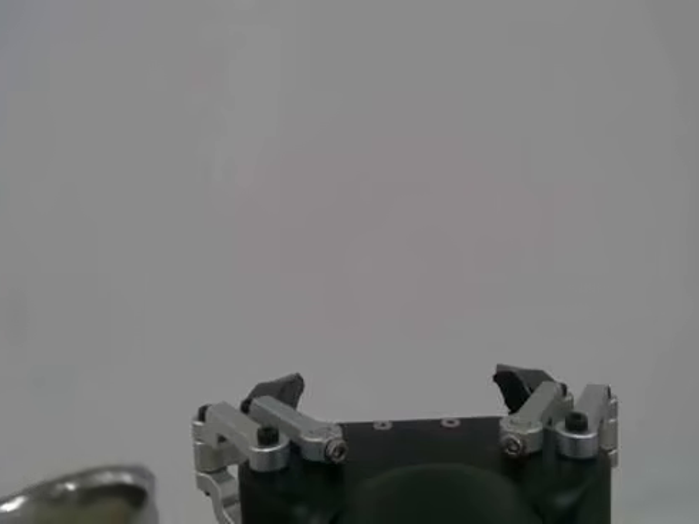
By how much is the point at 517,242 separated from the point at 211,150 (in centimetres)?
32.0

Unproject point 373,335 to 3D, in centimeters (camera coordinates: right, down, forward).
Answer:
(2.5, 7.6, 48.2)

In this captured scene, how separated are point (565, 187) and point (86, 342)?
0.551 metres

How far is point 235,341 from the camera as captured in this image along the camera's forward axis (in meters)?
0.525

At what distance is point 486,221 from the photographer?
0.431m

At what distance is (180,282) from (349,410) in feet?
0.768

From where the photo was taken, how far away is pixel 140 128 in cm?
50.8

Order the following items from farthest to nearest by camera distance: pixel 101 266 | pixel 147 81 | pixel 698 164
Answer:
pixel 101 266 → pixel 147 81 → pixel 698 164

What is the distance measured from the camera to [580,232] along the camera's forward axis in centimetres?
41.1

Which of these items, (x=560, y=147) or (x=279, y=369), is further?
(x=279, y=369)

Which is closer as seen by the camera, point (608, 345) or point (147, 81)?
point (608, 345)

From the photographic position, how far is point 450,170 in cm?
43.2

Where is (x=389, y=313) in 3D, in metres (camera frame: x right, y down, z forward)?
(0.041, 0.053, 0.473)

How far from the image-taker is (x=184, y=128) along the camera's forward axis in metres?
0.497

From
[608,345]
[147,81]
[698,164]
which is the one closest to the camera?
[698,164]

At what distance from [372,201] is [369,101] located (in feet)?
0.304

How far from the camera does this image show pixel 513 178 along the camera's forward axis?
41.8 cm

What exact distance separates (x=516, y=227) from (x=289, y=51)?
0.882 ft

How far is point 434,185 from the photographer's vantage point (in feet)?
1.438

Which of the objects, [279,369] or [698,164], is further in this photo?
[279,369]

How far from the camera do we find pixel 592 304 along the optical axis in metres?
0.418

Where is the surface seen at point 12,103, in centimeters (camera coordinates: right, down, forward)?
(-36.7, -17.3, 53.1)

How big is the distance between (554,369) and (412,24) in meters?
0.345
